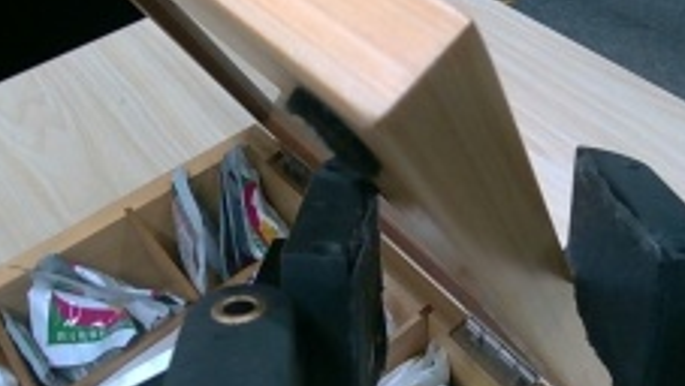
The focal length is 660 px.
Can you tell how far the point at [86, 333] is from the camera (inches)? A rough figure will do.
=> 12 inches
Which is more close to camera, the point at [547, 303] or the point at [245, 152]?
=> The point at [547, 303]
What's the range from the camera to the point at [179, 176] (inches)? A rough figure will do.
=> 13 inches
The point at [499, 257] to the point at [158, 309], how far (inches)? A rough figure will do.
=> 9 inches
what is distance of the point at [191, 281] to the camera
Use inches. A rough figure will do.
=> 12 inches
Which is nearest the camera out of the point at [158, 309] and the point at [499, 257]?
=> The point at [499, 257]
Q: distance between the point at [547, 303] and the point at [191, 281] (inches)? A rough figure will do.
=> 9 inches
